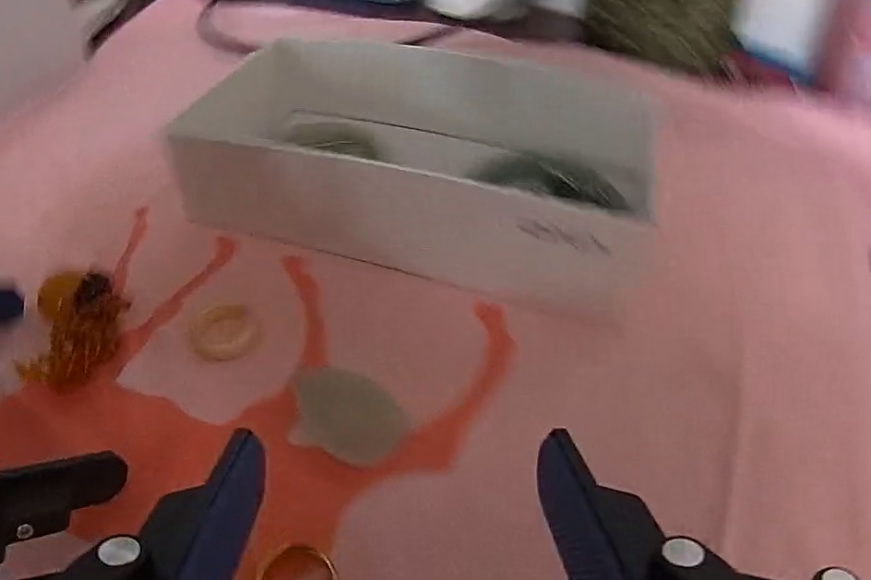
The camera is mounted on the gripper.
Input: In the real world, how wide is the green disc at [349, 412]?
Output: Approx. 0.04 m.
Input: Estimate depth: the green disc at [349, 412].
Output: Approx. 0.17 m.
